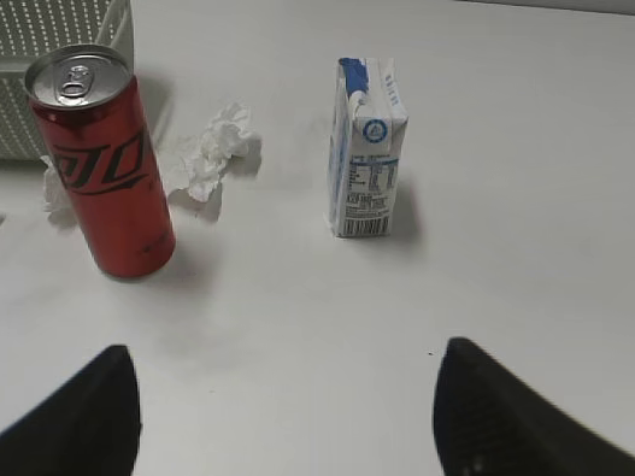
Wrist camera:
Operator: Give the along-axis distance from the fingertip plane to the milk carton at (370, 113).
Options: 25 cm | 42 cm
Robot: 25 cm
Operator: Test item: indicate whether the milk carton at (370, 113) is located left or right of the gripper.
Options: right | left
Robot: right
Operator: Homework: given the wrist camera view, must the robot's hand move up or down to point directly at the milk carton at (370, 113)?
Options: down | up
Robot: up
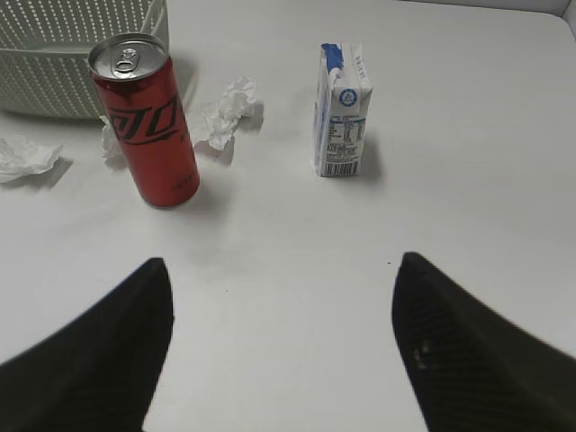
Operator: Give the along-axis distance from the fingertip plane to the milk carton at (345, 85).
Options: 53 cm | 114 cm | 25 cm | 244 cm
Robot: 25 cm
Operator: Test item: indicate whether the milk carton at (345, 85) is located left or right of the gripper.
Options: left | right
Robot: right
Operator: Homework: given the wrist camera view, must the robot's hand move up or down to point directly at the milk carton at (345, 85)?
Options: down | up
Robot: up
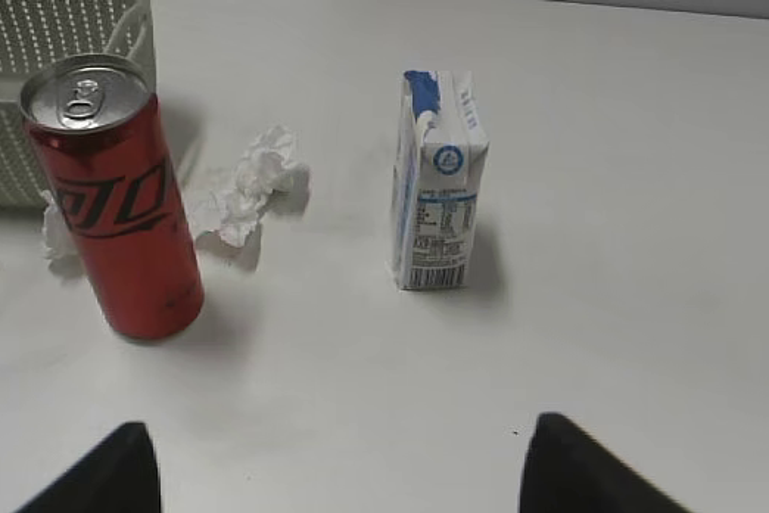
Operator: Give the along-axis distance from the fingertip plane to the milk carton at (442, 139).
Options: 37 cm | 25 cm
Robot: 25 cm
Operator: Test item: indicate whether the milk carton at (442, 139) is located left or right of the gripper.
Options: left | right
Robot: right
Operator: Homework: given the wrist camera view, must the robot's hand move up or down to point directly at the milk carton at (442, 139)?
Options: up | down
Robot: up
